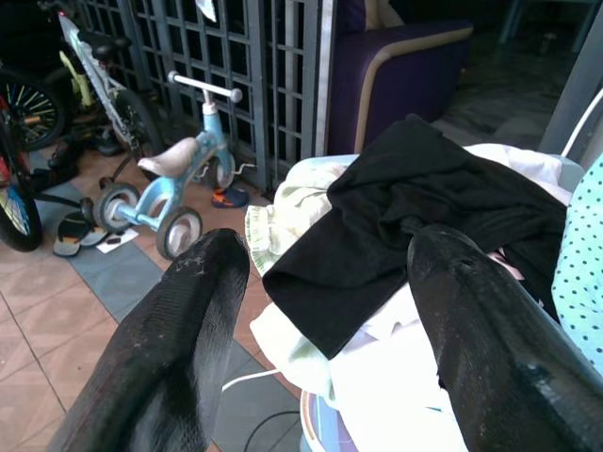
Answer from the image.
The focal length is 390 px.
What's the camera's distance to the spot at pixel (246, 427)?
33.4 inches
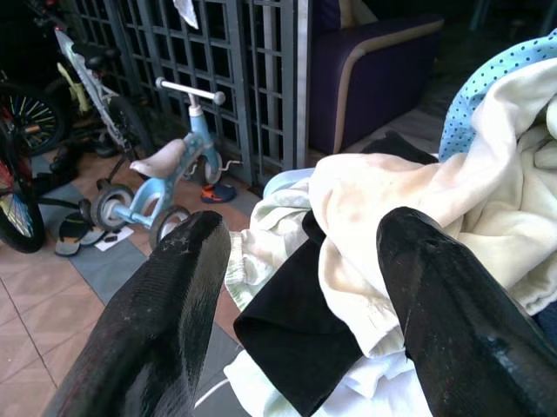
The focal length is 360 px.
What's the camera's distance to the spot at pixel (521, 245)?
6.1 inches
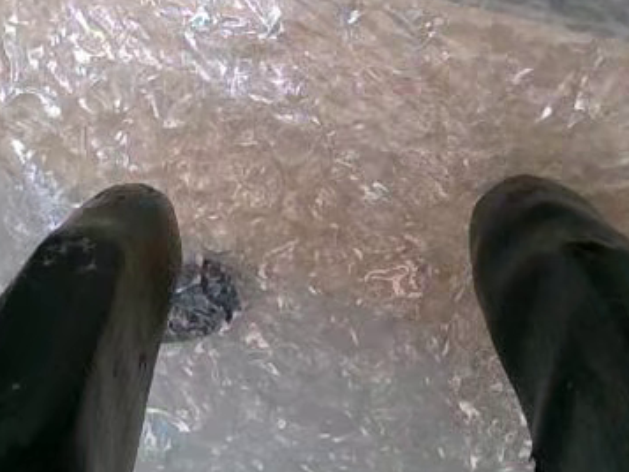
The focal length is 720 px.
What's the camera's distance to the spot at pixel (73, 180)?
5.3 inches
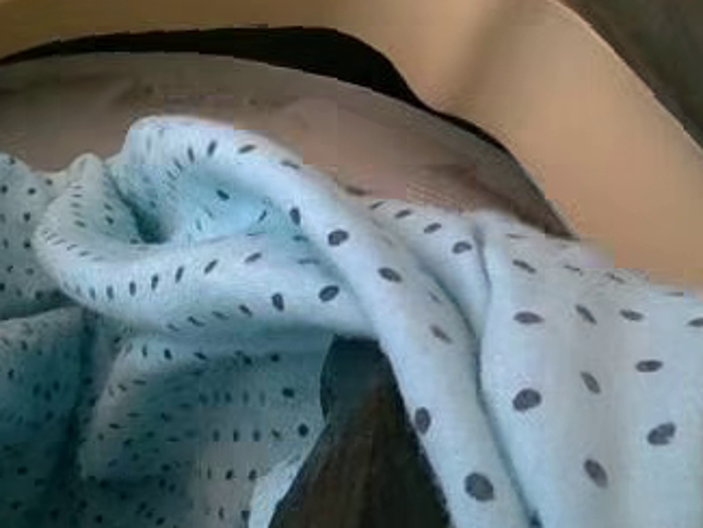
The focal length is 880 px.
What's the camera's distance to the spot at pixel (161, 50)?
14.2 inches
